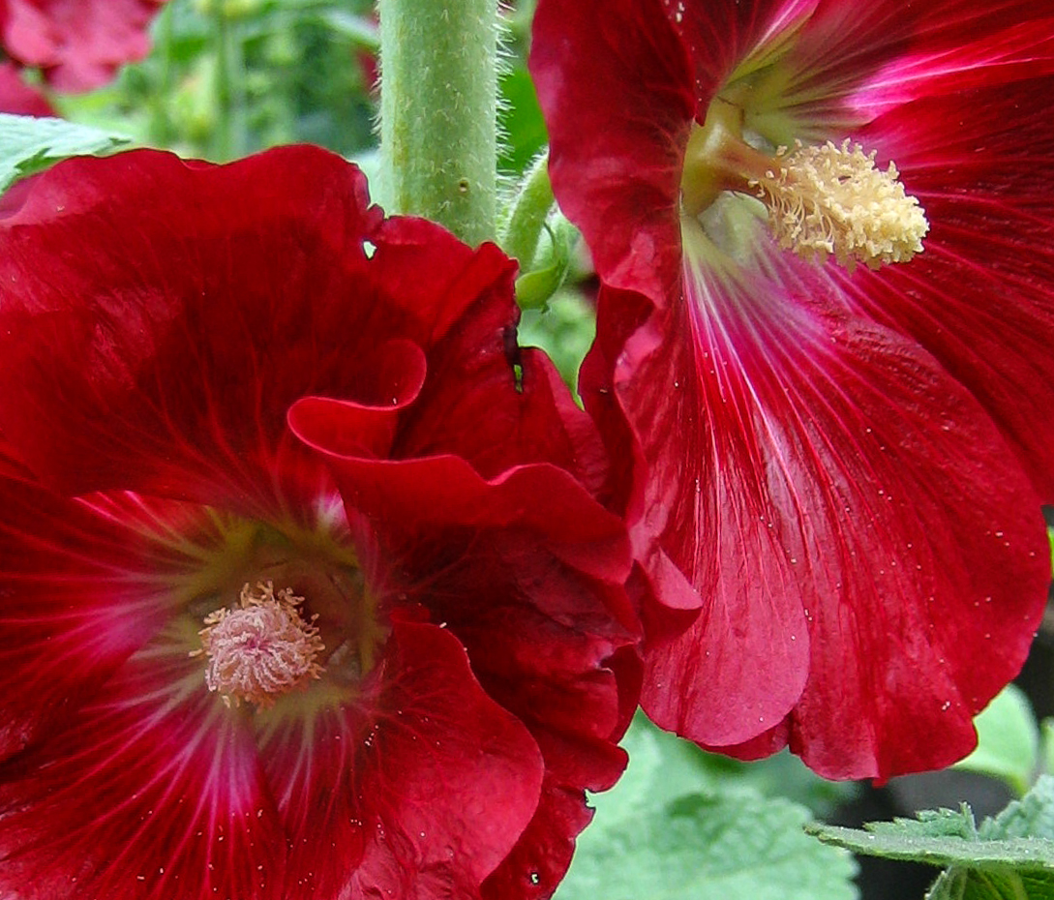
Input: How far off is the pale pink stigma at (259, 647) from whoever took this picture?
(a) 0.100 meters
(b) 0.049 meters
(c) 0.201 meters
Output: (c) 0.201 meters
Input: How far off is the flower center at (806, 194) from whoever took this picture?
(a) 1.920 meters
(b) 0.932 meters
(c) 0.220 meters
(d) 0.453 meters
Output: (c) 0.220 meters
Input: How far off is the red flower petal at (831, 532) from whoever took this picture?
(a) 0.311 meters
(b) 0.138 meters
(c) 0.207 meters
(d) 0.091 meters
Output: (c) 0.207 meters
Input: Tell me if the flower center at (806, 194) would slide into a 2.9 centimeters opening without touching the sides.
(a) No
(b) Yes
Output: (b) Yes
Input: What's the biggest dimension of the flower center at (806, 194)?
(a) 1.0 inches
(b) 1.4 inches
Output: (a) 1.0 inches
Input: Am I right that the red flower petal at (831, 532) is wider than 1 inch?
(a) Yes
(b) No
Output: (a) Yes
